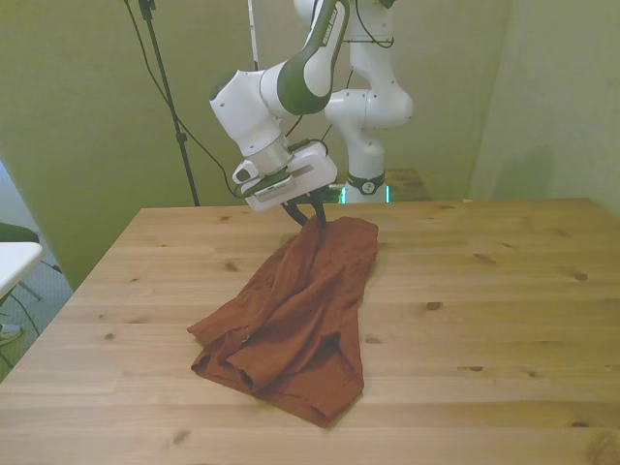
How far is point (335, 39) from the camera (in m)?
0.68
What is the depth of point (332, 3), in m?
0.68
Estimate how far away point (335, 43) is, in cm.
67.5
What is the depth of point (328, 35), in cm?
66.2
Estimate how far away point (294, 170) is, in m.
0.73
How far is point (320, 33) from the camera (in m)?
0.65
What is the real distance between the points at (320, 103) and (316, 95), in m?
0.02
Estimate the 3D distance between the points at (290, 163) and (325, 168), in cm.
6.9
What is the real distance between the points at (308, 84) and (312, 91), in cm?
1.2
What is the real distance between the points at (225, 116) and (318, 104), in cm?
16.2
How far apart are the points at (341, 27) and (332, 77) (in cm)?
10.4
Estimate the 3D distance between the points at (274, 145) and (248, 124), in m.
0.06
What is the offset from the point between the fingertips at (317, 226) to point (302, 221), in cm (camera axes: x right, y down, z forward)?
-3.1, -1.0, -1.5
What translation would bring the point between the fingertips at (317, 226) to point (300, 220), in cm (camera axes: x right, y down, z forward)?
-3.5, -1.2, -1.6
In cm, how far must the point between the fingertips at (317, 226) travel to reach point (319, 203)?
5.8
